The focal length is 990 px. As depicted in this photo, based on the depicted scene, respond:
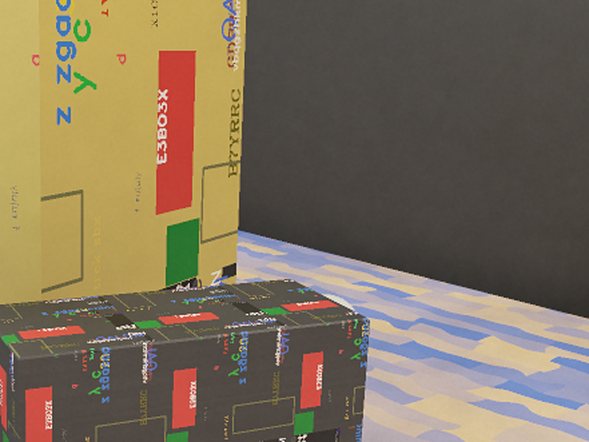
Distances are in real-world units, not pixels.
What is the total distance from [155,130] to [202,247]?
0.274 feet

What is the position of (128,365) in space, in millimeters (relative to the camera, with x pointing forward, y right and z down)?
(346, -59, 51)

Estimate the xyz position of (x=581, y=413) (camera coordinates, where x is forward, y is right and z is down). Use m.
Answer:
(0.519, 0.150, 0.101)

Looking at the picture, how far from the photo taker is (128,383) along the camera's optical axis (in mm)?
348

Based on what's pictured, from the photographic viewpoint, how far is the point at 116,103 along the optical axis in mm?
466

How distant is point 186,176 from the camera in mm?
527

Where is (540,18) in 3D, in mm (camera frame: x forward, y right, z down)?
(727, 177, -147)

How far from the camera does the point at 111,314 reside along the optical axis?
380 mm

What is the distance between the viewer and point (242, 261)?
81.2 centimetres

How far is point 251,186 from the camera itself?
0.951m

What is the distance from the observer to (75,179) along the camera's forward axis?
446 mm

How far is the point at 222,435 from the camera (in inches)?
14.60

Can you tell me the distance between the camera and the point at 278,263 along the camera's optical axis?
2.656ft
